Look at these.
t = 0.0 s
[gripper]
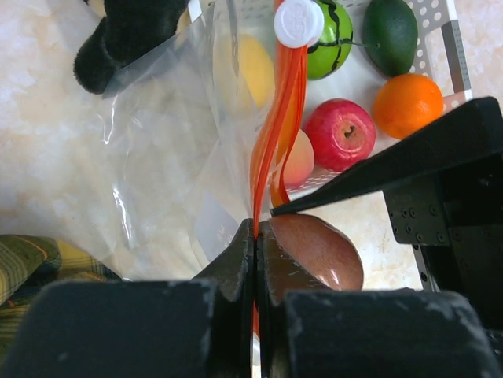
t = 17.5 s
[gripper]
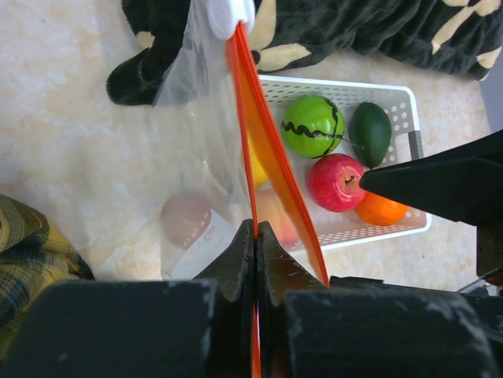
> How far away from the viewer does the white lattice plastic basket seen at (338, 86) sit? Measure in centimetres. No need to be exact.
40
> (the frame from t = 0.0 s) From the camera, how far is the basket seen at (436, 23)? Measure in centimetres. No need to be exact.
36
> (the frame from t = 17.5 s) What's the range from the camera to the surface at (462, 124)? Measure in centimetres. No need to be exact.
62
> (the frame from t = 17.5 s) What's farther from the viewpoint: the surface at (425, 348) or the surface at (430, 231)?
surface at (430, 231)
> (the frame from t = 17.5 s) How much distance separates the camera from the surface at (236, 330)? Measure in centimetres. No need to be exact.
5
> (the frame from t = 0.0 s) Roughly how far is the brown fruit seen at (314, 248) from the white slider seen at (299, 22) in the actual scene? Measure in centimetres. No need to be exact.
10
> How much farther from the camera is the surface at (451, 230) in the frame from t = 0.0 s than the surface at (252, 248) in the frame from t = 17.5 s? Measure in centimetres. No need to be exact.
5
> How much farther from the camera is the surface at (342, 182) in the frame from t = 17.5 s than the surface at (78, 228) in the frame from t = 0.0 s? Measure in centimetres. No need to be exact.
8
